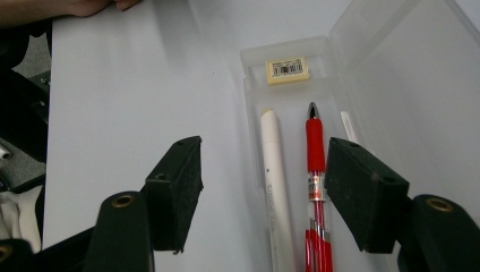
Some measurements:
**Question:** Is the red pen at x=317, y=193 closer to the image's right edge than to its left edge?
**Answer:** yes

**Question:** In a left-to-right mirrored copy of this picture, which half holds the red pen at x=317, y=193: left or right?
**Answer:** left

